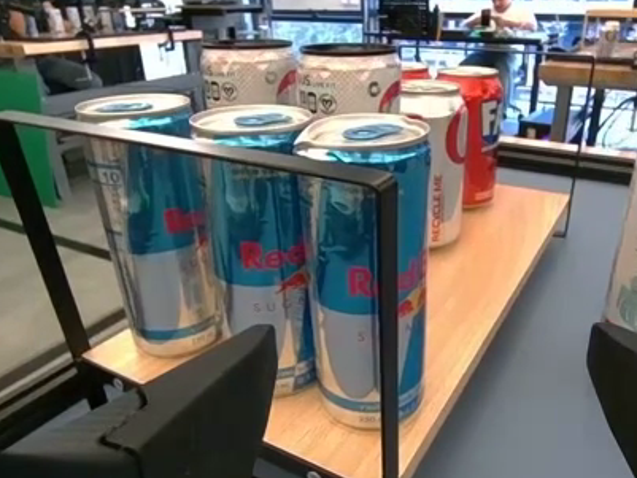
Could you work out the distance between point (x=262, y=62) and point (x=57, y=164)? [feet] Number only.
11.9

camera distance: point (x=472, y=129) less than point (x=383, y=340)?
No.

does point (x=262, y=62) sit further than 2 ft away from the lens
No.

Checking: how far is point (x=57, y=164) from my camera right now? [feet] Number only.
11.6

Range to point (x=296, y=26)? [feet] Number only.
15.9

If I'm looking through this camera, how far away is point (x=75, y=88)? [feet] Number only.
12.0

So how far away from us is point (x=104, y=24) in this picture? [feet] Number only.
12.2

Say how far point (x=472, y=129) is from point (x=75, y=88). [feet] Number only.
12.4

